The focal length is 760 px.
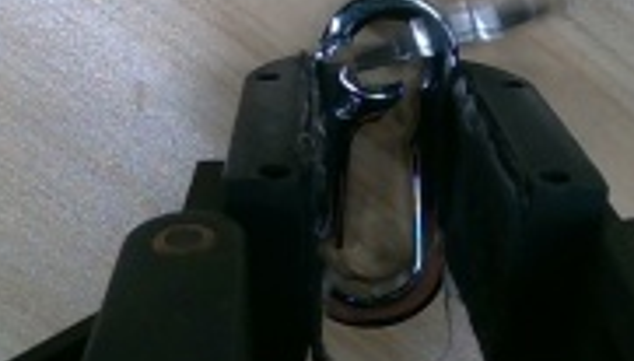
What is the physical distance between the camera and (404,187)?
96 mm

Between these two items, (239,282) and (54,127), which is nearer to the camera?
(239,282)

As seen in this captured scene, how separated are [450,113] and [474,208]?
1.3 cm

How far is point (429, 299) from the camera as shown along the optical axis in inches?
3.97

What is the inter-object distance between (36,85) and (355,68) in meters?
0.046

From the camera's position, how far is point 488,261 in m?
0.079

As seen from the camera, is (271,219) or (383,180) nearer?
(271,219)

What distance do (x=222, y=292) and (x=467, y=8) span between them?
5.5cm

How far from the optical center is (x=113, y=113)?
10.7 centimetres

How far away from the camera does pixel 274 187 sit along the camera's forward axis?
0.072 m

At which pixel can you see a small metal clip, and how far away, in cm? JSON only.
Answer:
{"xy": [383, 124], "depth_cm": 9.3}

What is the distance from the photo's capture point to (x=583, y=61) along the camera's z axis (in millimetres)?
105

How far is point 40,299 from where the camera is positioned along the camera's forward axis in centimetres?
11.6

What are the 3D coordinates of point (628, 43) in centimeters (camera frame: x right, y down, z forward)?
(4.3, -1.9, 10.4)

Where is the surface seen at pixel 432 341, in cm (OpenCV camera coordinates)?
(1.8, 2.4, 11.9)

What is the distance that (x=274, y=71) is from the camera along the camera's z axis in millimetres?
98

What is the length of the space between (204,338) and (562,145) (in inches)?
1.57

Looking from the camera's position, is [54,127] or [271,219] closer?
[271,219]
